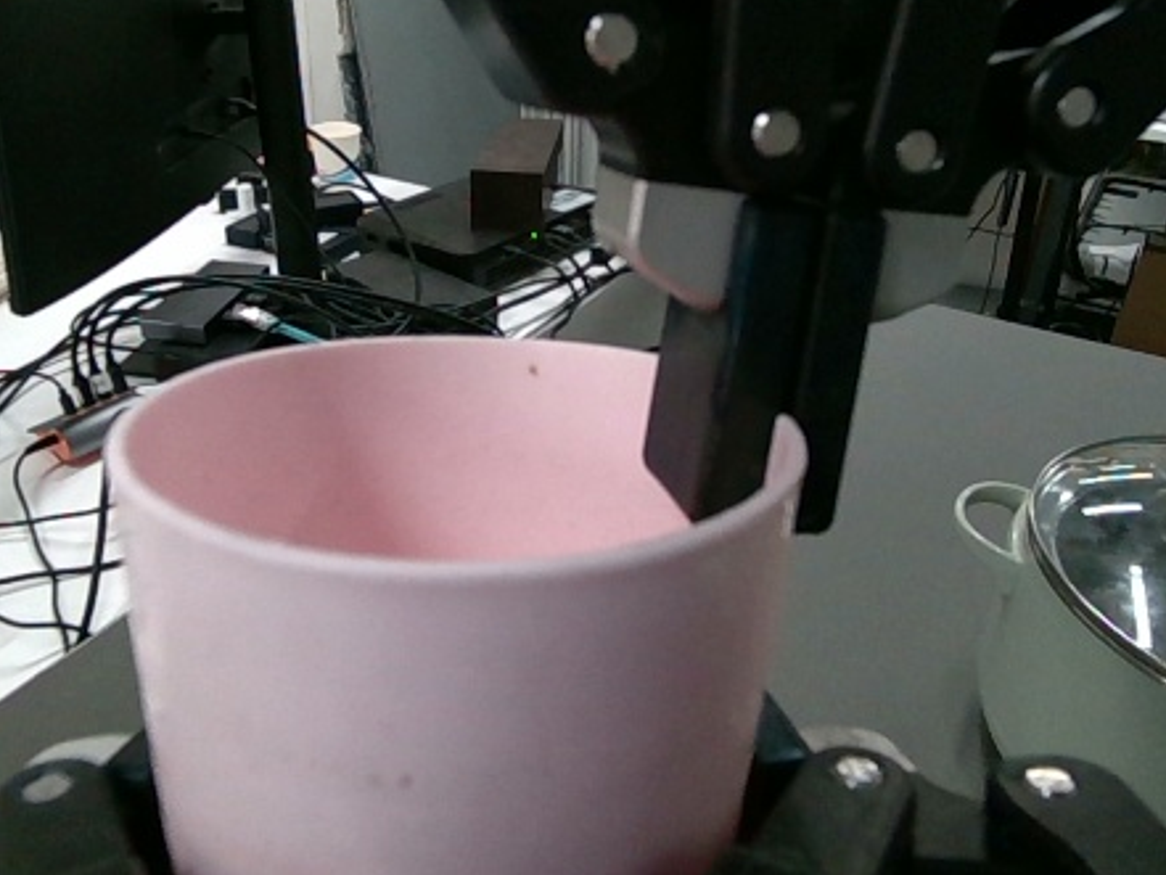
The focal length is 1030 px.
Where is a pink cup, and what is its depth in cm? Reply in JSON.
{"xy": [450, 664], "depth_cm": 7.7}
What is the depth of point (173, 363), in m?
0.883
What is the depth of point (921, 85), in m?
0.114
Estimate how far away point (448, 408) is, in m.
0.137
